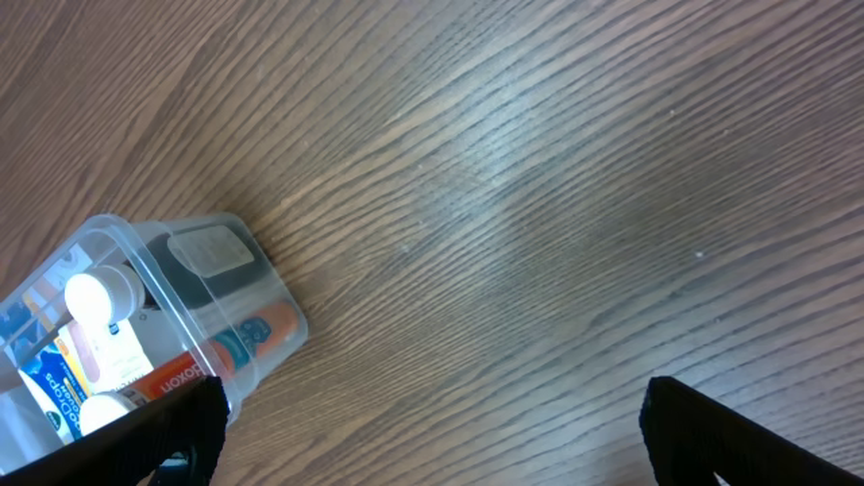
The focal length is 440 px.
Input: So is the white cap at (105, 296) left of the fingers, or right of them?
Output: left
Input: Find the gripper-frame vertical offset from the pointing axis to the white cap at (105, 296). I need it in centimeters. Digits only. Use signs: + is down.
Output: 4.2
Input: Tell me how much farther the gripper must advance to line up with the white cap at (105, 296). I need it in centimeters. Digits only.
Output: 10.9
